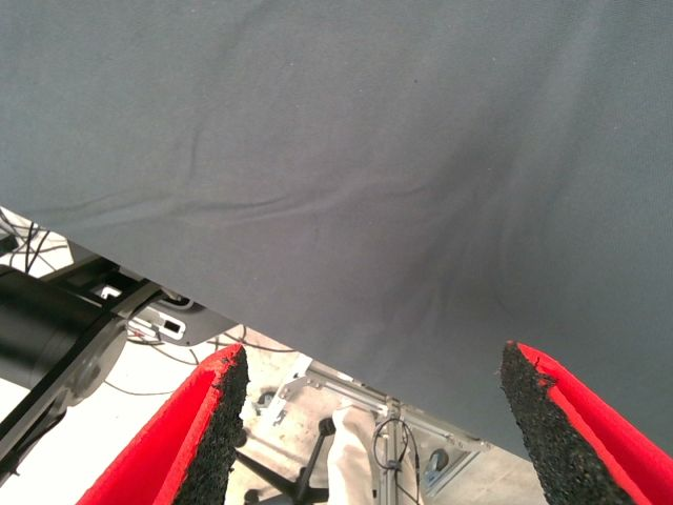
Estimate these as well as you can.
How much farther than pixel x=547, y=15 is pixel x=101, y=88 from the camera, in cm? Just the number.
3.0
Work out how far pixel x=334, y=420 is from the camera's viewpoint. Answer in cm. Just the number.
154.2
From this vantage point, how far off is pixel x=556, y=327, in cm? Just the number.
24.3
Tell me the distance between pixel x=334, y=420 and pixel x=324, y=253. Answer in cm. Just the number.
144.2
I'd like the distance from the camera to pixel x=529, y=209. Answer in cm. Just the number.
21.6
